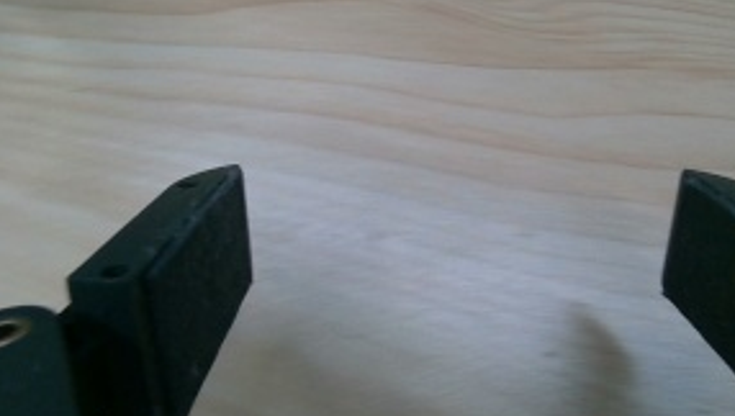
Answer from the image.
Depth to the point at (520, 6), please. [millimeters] 168 mm
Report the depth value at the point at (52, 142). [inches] 5.8 in
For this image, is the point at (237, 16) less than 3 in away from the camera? no
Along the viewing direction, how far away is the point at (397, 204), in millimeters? 138 mm
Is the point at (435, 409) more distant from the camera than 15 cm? no
